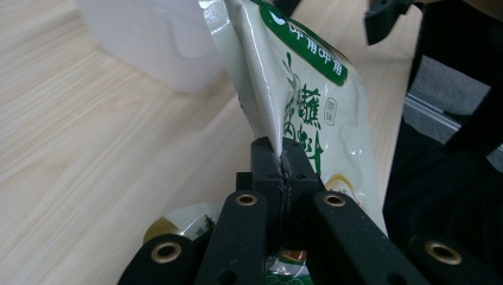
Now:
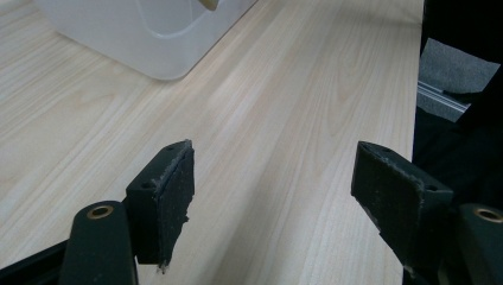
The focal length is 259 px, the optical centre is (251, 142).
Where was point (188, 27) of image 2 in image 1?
[208, 52]
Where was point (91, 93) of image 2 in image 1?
[124, 99]
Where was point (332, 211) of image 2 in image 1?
hidden
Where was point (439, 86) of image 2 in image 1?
[440, 106]
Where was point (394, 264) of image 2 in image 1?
hidden
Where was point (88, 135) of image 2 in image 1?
[121, 135]
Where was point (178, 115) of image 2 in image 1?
[195, 123]
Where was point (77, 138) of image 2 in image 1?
[112, 136]
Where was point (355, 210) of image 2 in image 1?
hidden
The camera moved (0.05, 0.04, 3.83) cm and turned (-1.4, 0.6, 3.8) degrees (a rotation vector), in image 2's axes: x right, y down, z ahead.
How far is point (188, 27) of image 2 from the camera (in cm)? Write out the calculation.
In image 1: (208, 52)
Lens distortion: small
With the camera's turn undone = (208, 52) rotated by (1.4, -0.6, -3.8) degrees = (199, 48)
Parallax in y = 48 − 27 = 21 px
Pixels from centre = 48 − 142 = -94 px
Depth = (focal length × move down − pixels from centre × move ahead) ÷ parallax = (259 × 0.04 − (-94) × 3.83) ÷ 21 = (10.36 − (-360.02)) ÷ 21 = 370.38 ÷ 21 = 17.6 cm
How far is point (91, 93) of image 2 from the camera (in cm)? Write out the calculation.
In image 1: (124, 99)
Lens distortion: small
With the camera's turn undone = (124, 99) rotated by (1.4, -0.6, -3.8) degrees = (117, 101)
Parallax in x = 117 − 91 = 26 px
Pixels from centre = 117 − 251 = -134 px
Depth = (focal length × move right − pixels from centre × move ahead) ÷ parallax = (259 × 0.05 − (-134) × 3.83) ÷ 26 = (12.95 − (-513.22)) ÷ 26 = 526.17 ÷ 26 = 20.2 cm
